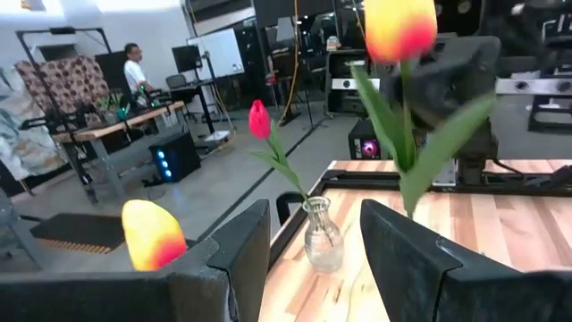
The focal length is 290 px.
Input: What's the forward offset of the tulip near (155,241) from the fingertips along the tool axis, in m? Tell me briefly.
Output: Approximately 0.040 m.
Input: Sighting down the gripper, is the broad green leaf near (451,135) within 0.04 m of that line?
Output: no
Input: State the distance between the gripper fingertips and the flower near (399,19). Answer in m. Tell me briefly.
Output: approx 0.106 m
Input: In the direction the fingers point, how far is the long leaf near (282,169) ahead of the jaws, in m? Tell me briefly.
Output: I'd say 0.312 m.
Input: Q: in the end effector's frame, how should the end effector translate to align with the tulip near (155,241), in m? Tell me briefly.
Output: Jog 0.085 m to the left and 0.040 m down.
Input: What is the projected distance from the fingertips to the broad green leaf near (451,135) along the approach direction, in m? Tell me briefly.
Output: I'd say 0.063 m.
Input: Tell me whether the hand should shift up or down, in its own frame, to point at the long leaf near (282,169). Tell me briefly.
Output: It's down.
